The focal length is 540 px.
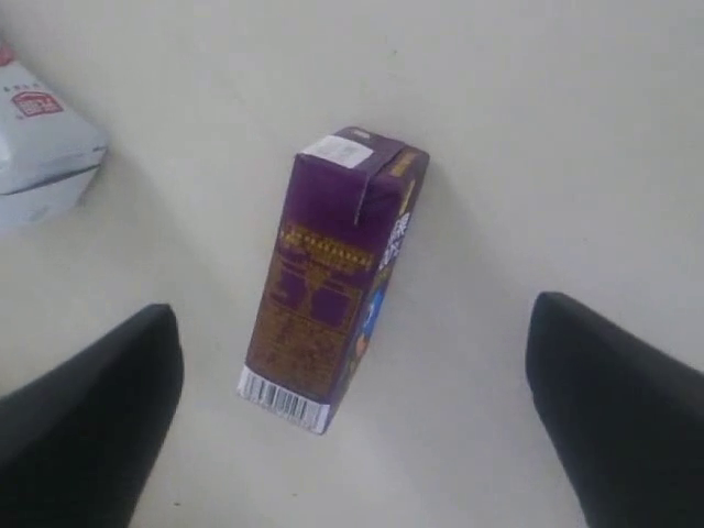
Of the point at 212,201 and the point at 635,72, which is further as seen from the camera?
the point at 212,201

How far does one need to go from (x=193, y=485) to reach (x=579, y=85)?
24.6 cm

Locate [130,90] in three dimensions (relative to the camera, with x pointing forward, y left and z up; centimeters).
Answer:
(20.6, 8.3, 5.6)

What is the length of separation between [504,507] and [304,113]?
177mm

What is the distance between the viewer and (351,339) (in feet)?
0.512

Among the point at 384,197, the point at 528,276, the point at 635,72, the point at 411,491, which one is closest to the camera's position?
the point at 384,197

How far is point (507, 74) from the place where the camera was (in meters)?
0.172

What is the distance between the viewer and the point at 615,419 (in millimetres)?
80

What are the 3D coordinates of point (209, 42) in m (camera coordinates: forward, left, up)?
(0.193, 0.050, 0.070)

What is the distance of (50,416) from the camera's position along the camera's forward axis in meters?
0.075

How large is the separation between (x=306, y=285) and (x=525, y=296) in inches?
3.36

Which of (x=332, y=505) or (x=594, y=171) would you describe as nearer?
(x=594, y=171)

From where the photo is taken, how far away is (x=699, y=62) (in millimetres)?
159

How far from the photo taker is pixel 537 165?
0.585ft

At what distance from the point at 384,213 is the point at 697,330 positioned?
120 mm

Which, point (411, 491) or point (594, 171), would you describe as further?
point (411, 491)

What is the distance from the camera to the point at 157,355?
103 mm

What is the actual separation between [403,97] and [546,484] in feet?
0.412

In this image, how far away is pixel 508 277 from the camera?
192 mm

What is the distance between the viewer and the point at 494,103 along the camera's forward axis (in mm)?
176

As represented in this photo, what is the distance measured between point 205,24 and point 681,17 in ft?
0.492

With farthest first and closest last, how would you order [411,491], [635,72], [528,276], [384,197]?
[411,491] > [528,276] > [635,72] > [384,197]

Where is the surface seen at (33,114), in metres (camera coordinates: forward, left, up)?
(0.183, 0.106, 0.042)
